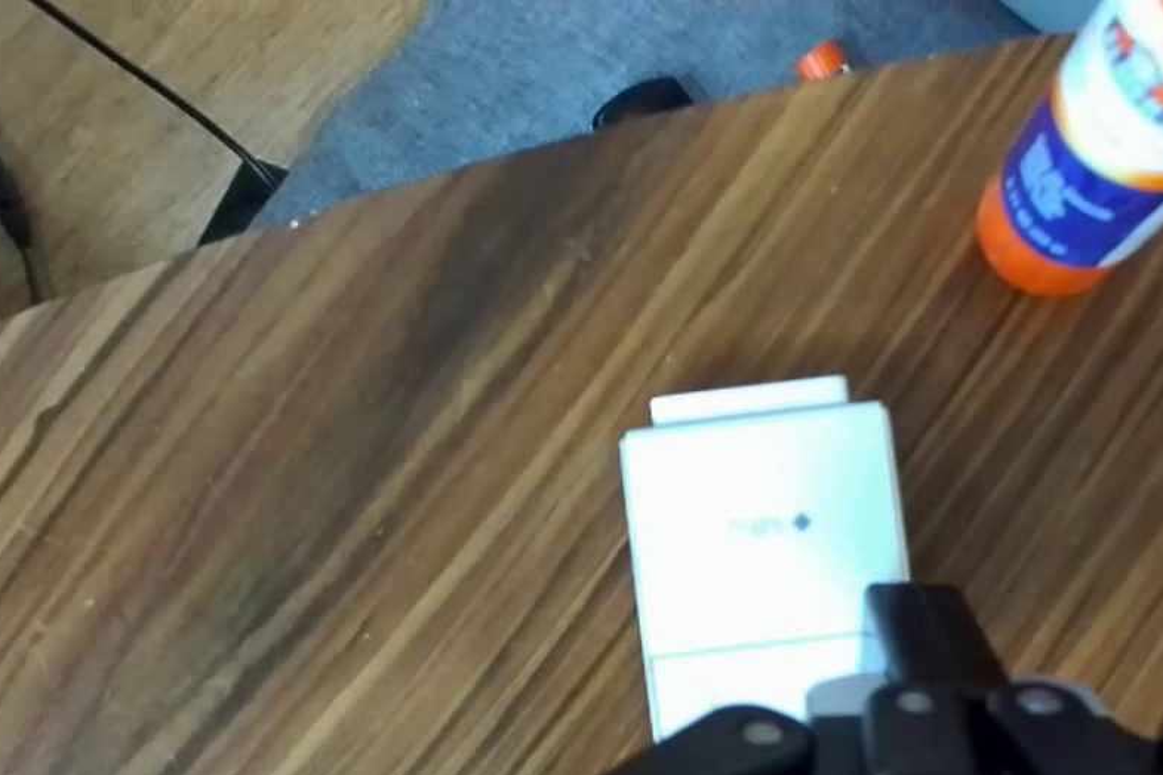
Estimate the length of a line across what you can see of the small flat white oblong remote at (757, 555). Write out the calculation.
Actual size: about 4.5 cm
Endpoints: (635, 570), (904, 538)
Apparent size = sqrt((904 - 635)^2 + (570 - 538)^2) = 271 px
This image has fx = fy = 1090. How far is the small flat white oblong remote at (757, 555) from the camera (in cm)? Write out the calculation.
Depth = focal length * actual size / apparent size = 1090 * 4.5 / 271 = 18.1 cm
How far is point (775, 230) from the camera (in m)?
0.20
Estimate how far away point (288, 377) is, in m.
0.19
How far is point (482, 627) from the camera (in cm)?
19.1
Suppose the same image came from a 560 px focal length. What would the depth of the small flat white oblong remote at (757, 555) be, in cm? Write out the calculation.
Depth = focal length * actual size / apparent size = 560 * 4.5 / 271 = 9.3 cm
